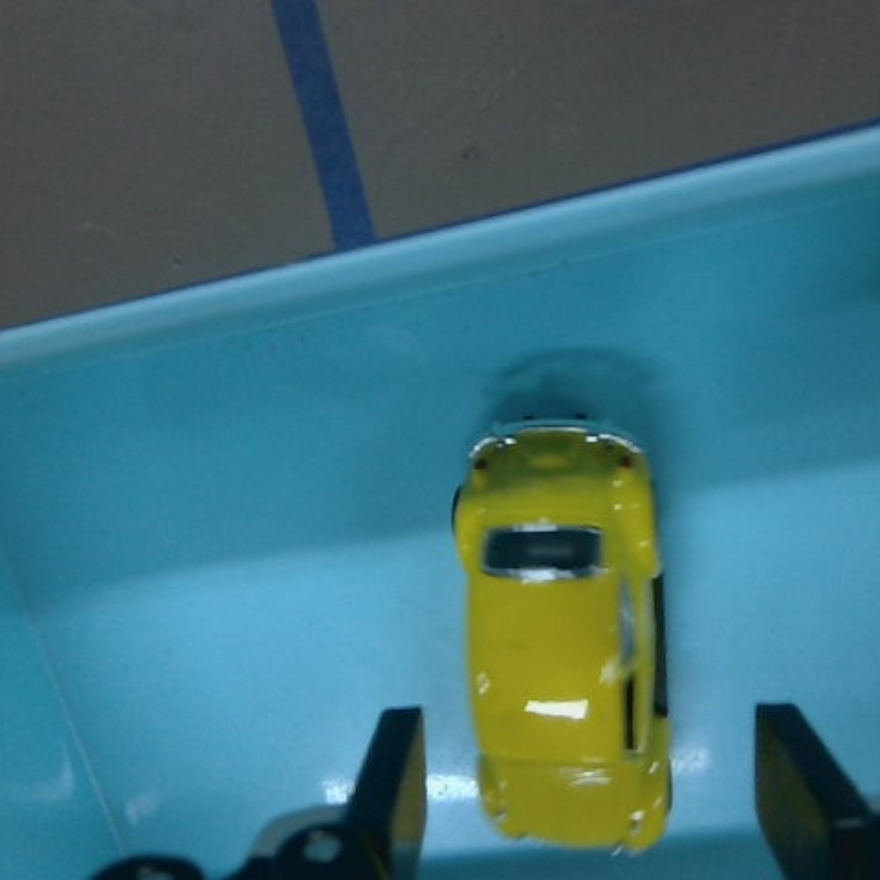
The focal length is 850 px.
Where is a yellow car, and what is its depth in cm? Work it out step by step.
Location: (554, 505)
Endpoints: (544, 422), (586, 845)
Size in pixels = √((586 − 544)² + (845 − 422)²) = 425 px
Real size ≈ 9.7 cm
Depth = focal length × real size / size in pixels = 850 × 9.7 / 425 = 19.4 cm
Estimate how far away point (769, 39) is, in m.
0.181
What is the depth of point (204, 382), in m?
0.213
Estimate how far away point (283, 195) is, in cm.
20.5
